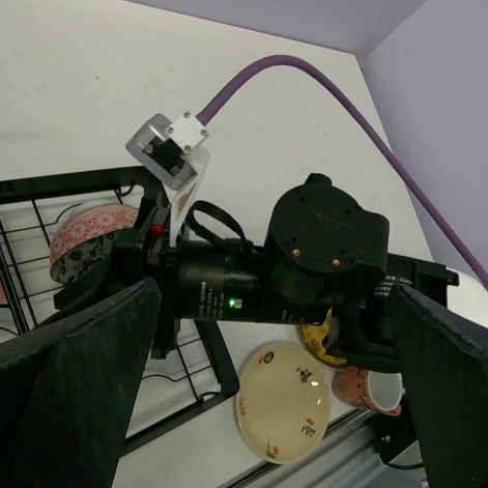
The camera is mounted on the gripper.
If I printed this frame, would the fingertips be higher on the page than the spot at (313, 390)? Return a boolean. True.
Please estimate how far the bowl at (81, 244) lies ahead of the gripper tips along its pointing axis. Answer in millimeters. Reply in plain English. The approach depth from the fingertips to the bowl at (81, 244) is about 152 millimeters.
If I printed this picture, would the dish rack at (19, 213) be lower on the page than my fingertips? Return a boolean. False.
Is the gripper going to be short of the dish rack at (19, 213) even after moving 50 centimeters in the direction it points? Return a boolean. False
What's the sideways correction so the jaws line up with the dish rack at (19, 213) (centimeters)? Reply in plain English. The sideways correction needed to align the end effector with the dish rack at (19, 213) is 29.0 centimeters left.
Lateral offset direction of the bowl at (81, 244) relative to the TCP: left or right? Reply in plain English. The bowl at (81, 244) lies to the gripper's left.
